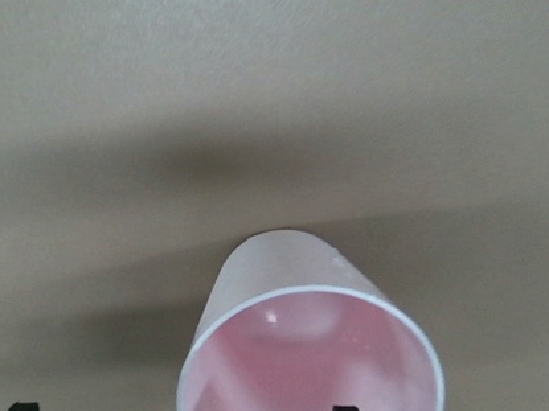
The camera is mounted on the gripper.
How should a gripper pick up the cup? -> Grip it gently by its sides, without squeezing hard enough to bend the wall.
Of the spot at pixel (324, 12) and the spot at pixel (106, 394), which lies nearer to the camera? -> The spot at pixel (324, 12).
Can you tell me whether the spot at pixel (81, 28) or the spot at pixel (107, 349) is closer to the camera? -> The spot at pixel (81, 28).
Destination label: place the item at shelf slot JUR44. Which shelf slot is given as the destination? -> The destination is shelf slot JUR44.
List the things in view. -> A cup, a plain surface, and small dark tips at the bottom edge.
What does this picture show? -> A cup with a pale outside and a pink inside sits on a plain greyish-brown surface, with soft shadows around it.
